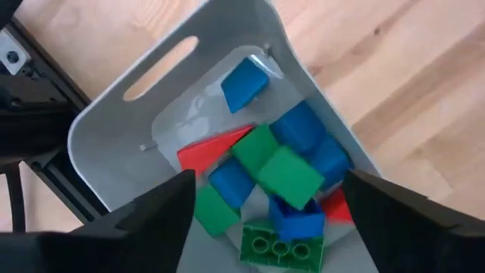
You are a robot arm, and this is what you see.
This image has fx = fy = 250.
For alignment with the grey tray at (114, 129), the direction of travel is left.
The up/down move of the end effector in its own frame that lines it up with the grey tray at (114, 129) is 0.2 in up.
Looking down the gripper's axis, the fingertips are behind the grey tray at (114, 129) by 2.4 in.
